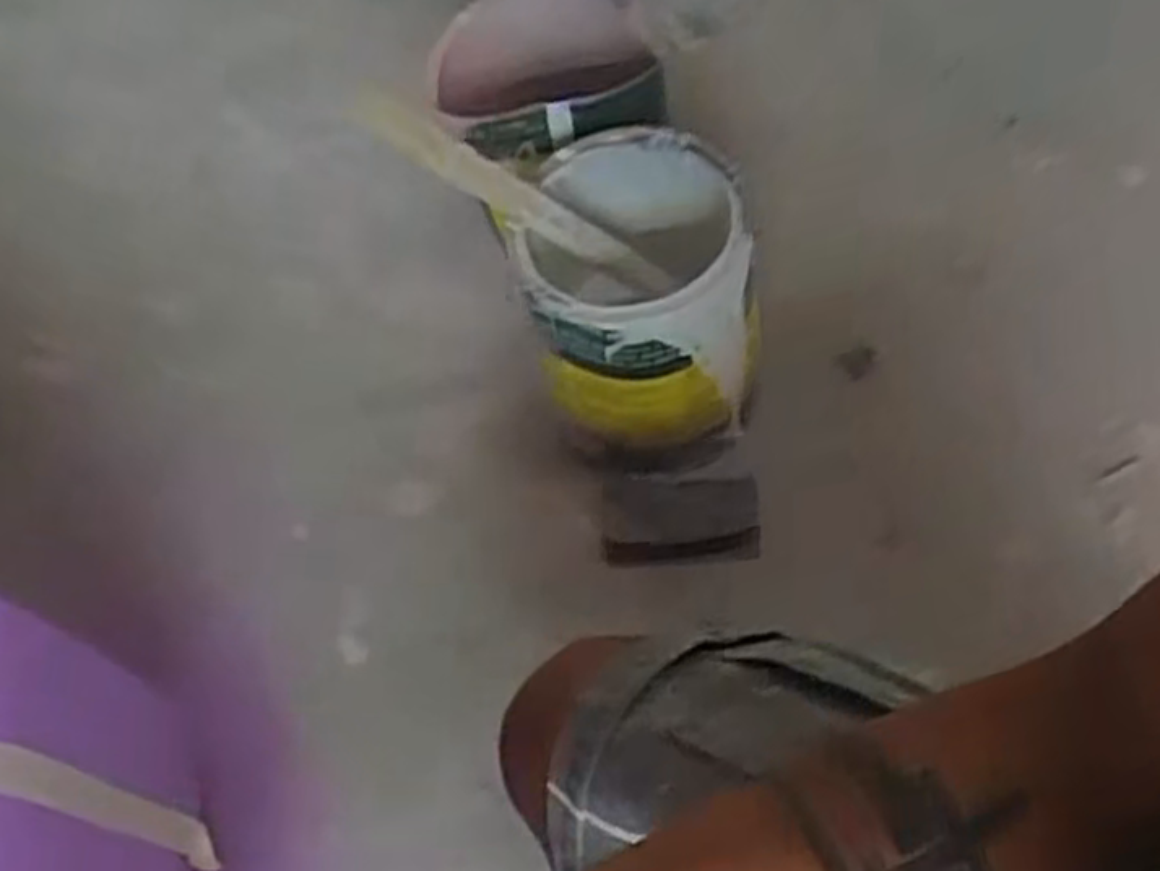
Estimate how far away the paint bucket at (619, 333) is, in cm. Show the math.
Edges: (638, 124), (638, 449)
Actual span ≈ 23.4 cm
Span in the image = 449 − 124 = 325 px
Focal length ≈ 1180 px
Distance = focal length × actual span / span in the image = 1180 × 23.4 / 325 = 85.0 cm
